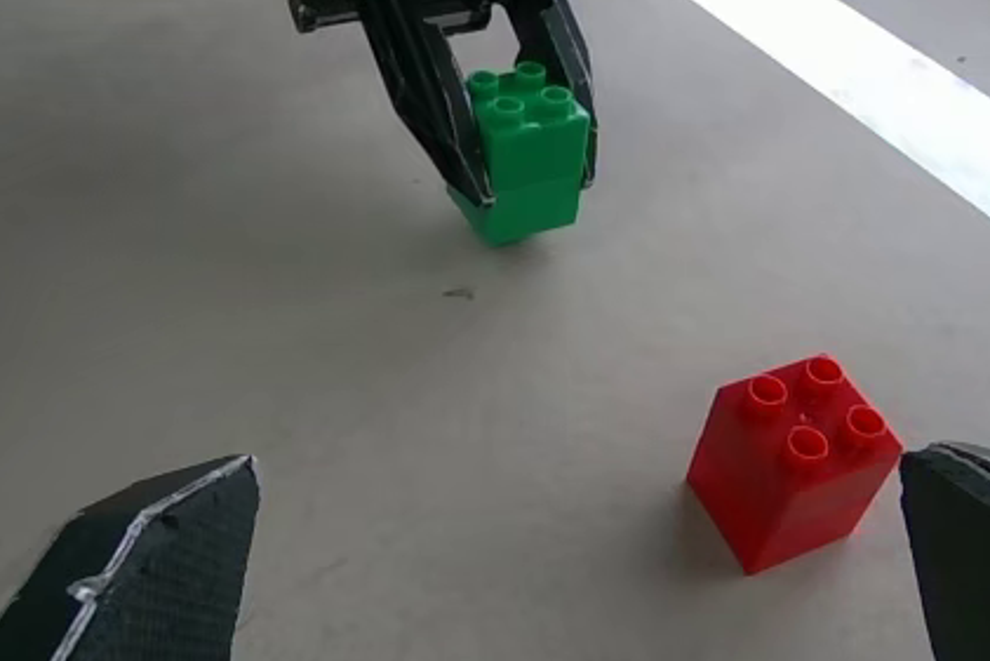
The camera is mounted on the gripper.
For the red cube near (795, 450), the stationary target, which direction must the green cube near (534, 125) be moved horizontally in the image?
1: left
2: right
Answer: 2
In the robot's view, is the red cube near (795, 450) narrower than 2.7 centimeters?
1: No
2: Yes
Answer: 1
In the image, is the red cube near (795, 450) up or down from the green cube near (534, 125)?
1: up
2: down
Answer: 2
